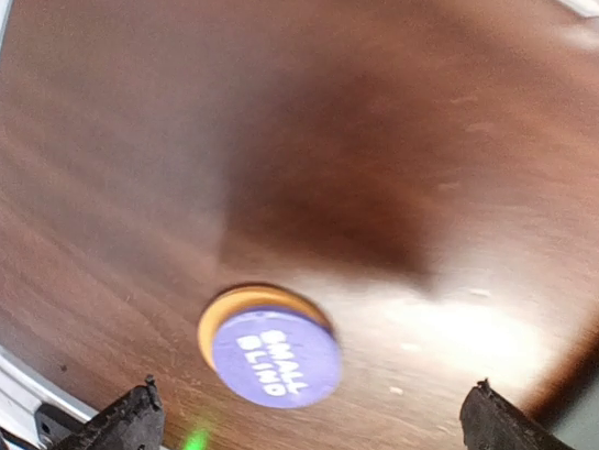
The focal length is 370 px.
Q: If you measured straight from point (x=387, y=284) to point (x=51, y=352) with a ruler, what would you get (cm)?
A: 17.0 cm
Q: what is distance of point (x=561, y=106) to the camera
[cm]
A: 8.9 cm
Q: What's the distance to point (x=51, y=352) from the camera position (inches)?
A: 6.1 in
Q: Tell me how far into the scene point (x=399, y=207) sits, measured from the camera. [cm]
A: 10.8 cm
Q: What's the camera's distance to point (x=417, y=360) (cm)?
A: 12.5 cm
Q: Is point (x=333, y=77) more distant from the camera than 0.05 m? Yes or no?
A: yes
